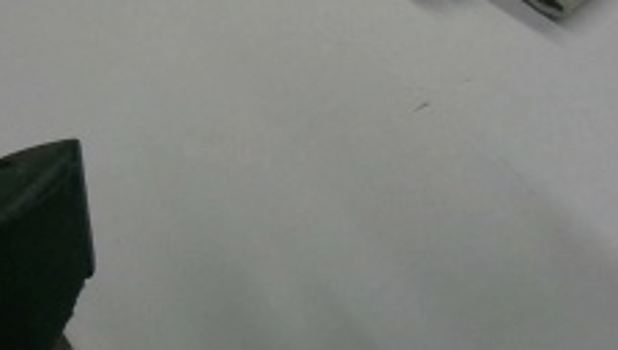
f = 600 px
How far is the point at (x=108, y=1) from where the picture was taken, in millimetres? 207 mm
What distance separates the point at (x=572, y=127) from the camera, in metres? 0.181 m
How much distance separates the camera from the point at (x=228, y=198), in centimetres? 17.1 cm
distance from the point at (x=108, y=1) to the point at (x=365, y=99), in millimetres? 99 mm
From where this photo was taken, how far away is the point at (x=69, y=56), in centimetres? 19.6 cm
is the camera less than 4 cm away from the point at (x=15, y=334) No
